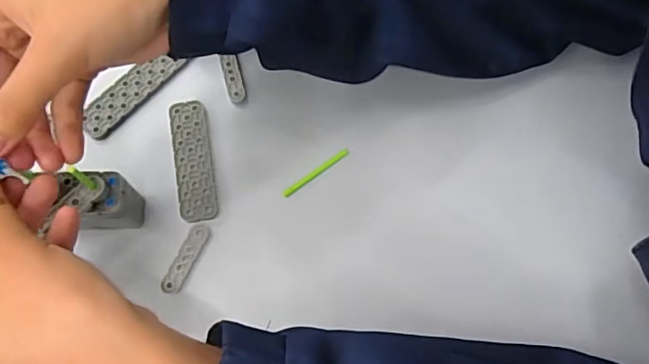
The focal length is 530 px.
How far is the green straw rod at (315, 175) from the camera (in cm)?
37.0
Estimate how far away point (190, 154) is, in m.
0.364
